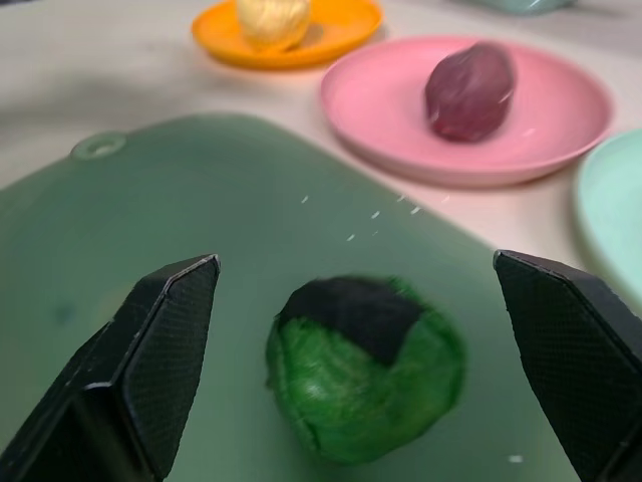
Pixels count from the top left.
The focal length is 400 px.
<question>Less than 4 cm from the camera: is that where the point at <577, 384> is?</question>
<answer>Nope.</answer>
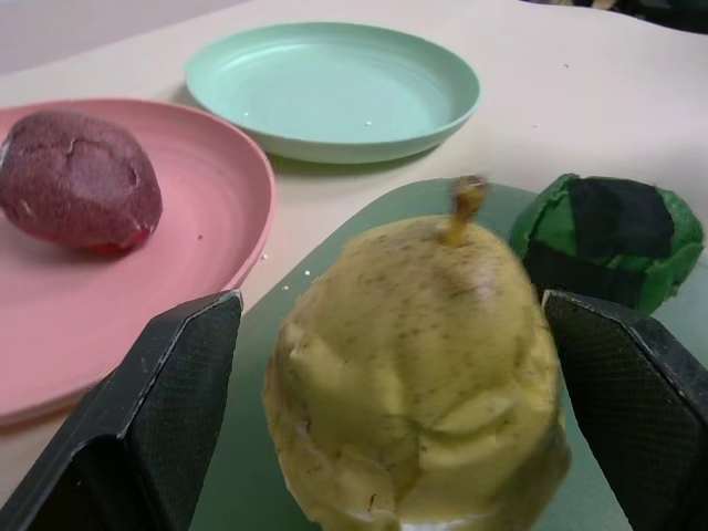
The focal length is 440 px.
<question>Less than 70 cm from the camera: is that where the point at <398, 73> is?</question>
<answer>Yep.</answer>
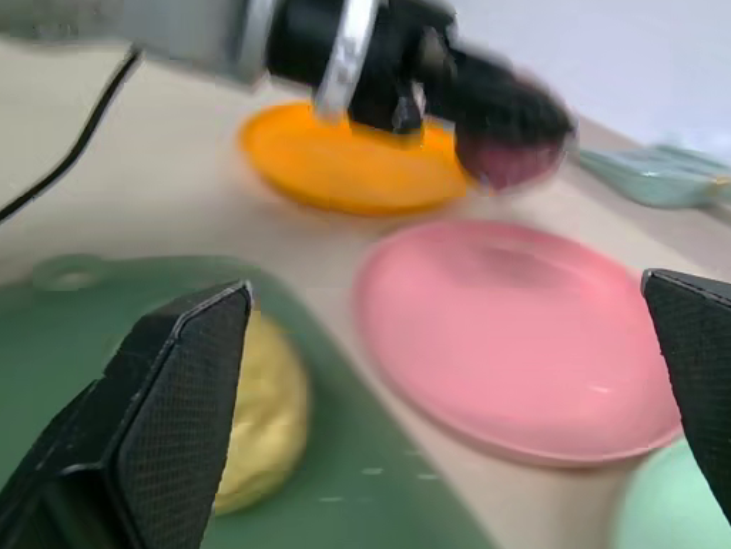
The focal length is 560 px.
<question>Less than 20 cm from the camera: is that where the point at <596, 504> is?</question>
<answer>Nope.</answer>
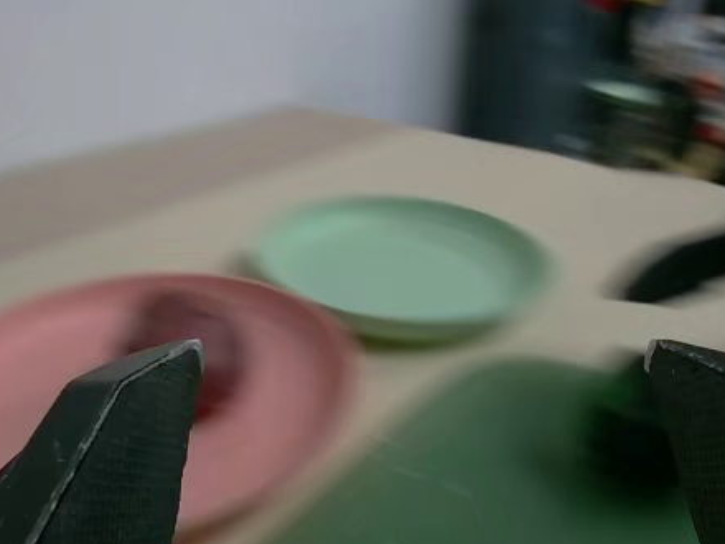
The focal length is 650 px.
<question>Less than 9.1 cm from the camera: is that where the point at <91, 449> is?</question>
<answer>Yep.</answer>
